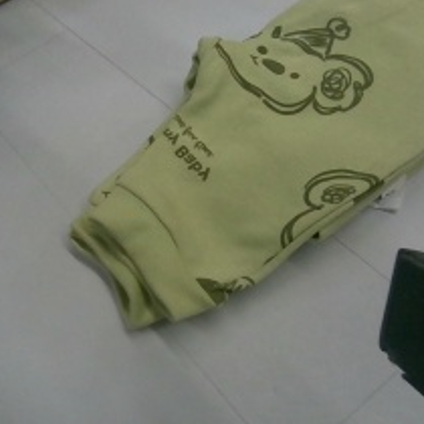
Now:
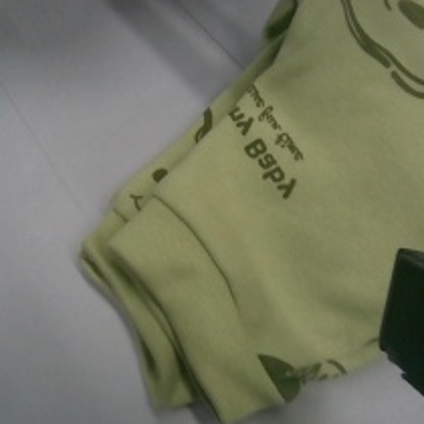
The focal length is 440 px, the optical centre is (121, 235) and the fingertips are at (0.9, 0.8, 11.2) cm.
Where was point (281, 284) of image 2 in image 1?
[207, 233]
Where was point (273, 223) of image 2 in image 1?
[197, 195]
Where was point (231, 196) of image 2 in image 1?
[168, 181]
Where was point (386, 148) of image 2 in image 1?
[264, 144]
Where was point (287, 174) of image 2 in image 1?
[204, 165]
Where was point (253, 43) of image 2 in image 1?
[179, 94]
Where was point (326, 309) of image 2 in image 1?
[237, 246]
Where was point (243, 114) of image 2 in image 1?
[172, 132]
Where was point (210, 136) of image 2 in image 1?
[152, 147]
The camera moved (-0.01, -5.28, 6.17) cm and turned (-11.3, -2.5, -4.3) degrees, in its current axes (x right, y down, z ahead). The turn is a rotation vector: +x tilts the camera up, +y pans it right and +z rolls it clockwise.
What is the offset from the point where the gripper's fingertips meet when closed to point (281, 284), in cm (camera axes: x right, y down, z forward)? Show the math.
Same point in image 1: (207, 233)
Lens distortion: small
Corrected for the turn = (207, 233) rotated by (11.3, 2.5, 4.3) degrees = (232, 152)
Parallax in y = 152 - 284 = -132 px
Pixels from centre = 152 - 235 = -83 px
Depth = (focal length * move down - pixels from centre * move ahead) / parallax = (440 * (-5.28) - (-83) * 6.17) / (-132) = (-2323.2 - (-512.11)) / (-132) = -1811.09 / (-132) = 13.7 cm
Right of the camera = (x - centre x) * depth / focal length = (281 - 121) * 13.7 / 440 = 5.0 cm
Down from the camera = (y - centre y) * depth / focal length = (284 - 235) * 13.7 / 440 = 1.5 cm
From the fingertips = (right, down, depth) - fingertips = (5.0, 1.5, 13.7) - (0.9, 0.8, 11.2) = (4.1, 0.7, 2.5) cm
Is that point where the fingertips would close? no
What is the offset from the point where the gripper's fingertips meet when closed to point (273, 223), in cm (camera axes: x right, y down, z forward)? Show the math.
Same point in image 1: (197, 195)
Lens distortion: small
Corrected for the turn = (197, 195) rotated by (11.3, 2.5, 4.3) degrees = (227, 111)
Parallax in y = 111 - 223 = -112 px
Pixels from centre = 111 - 235 = -124 px
Depth = (focal length * move down - pixels from centre * move ahead) / parallax = (440 * (-5.28) - (-124) * 6.17) / (-112) = (-2323.2 - (-765.08)) / (-112) = -1558.12 / (-112) = 13.9 cm
Right of the camera = (x - centre x) * depth / focal length = (273 - 121) * 13.9 / 440 = 4.8 cm
Down from the camera = (y - centre y) * depth / focal length = (223 - 235) * 13.9 / 440 = -0.4 cm
From the fingertips = (right, down, depth) - fingertips = (4.8, -0.4, 13.9) - (0.9, 0.8, 11.2) = (3.9, -1.2, 2.7) cm
Is that point where the fingertips would close? no
